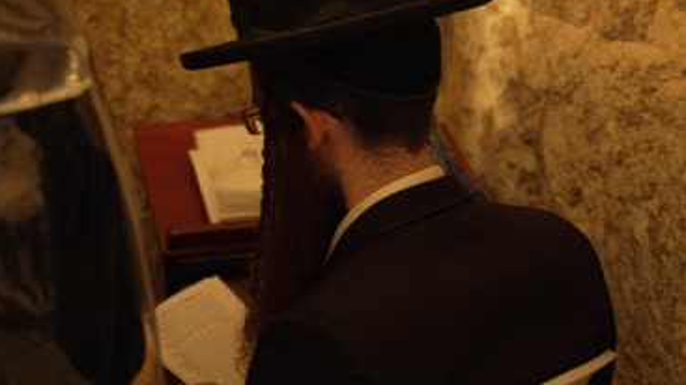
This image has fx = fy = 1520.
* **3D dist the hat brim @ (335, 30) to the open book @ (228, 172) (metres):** 0.7
